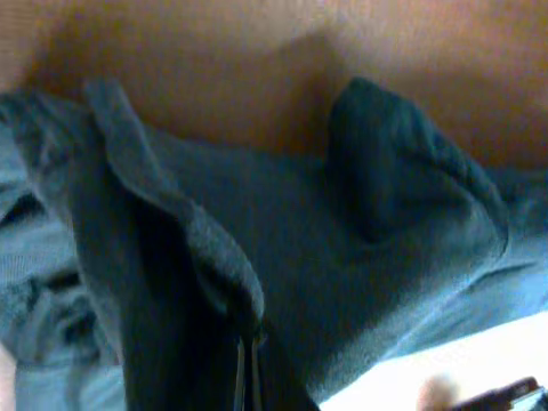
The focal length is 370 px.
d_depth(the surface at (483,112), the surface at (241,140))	0.075 metres.
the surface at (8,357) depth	0.182 metres.
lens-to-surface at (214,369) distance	0.066 metres.
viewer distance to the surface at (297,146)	0.205 metres.
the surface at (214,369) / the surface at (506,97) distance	0.285 metres.
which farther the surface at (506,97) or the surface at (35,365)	The surface at (506,97).
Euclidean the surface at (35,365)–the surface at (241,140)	0.160 metres.
